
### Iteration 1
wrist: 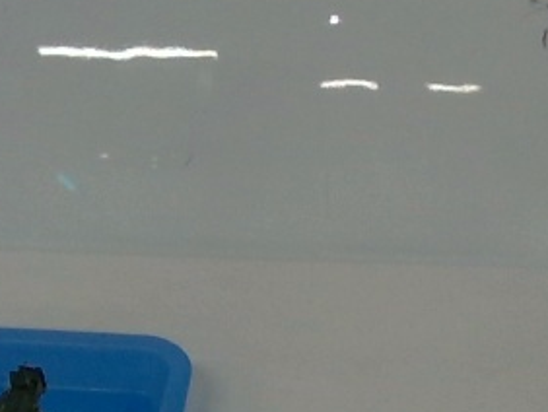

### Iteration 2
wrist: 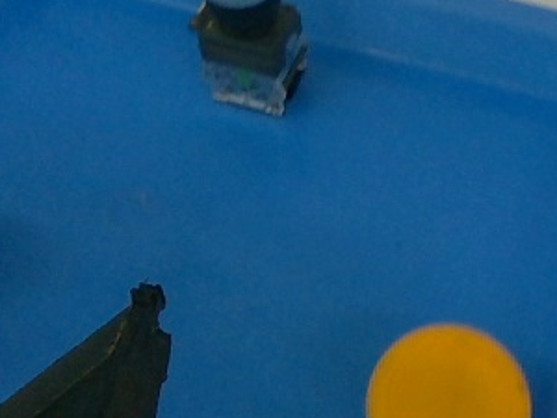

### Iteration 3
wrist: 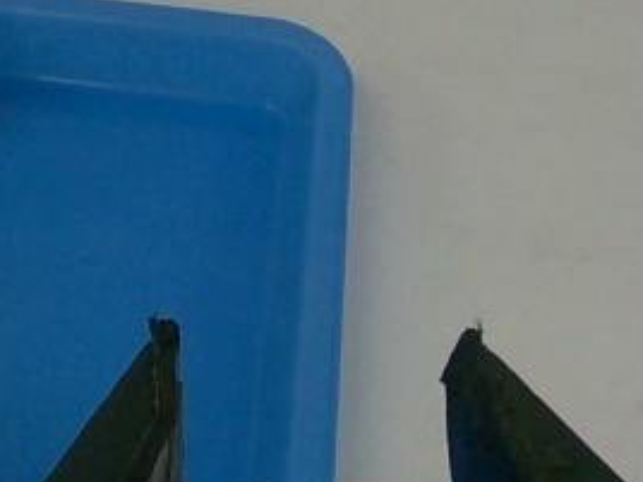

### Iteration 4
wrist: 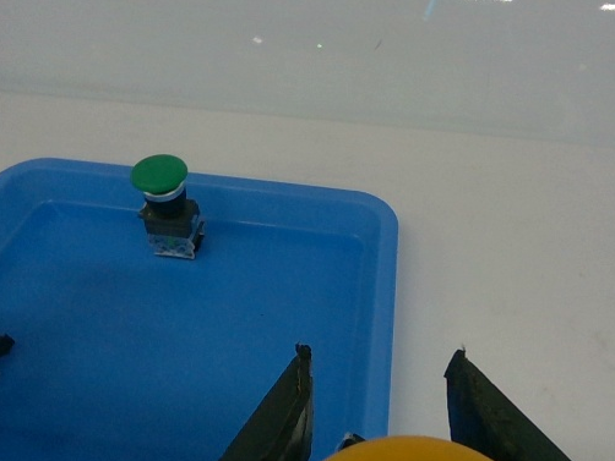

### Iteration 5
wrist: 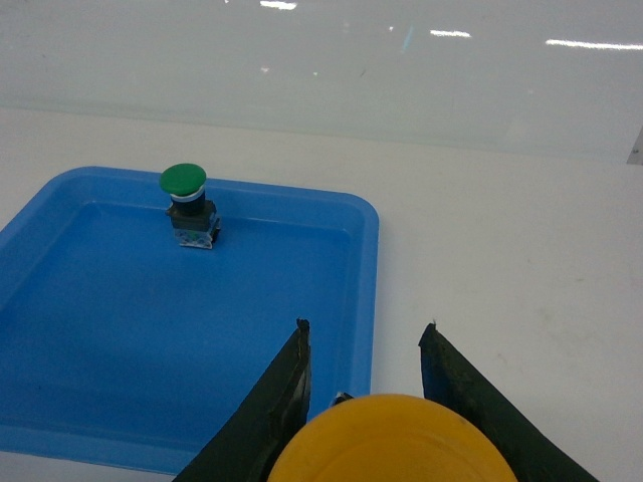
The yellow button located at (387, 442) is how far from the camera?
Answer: About 6.1cm.
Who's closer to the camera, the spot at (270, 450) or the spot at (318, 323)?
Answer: The spot at (270, 450).
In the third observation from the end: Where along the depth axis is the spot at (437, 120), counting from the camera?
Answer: About 41.4cm.
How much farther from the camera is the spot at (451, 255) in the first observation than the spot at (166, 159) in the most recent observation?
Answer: 18.8cm.
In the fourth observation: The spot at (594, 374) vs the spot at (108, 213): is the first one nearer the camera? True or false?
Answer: True.
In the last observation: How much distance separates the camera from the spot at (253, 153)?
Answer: About 50.1cm.
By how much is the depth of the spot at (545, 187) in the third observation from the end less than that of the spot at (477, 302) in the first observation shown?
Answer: 20.5cm.
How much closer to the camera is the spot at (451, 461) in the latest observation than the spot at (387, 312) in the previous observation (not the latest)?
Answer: 25.7cm.
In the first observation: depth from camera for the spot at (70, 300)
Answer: About 59.2cm.
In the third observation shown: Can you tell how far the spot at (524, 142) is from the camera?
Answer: About 41.3cm.
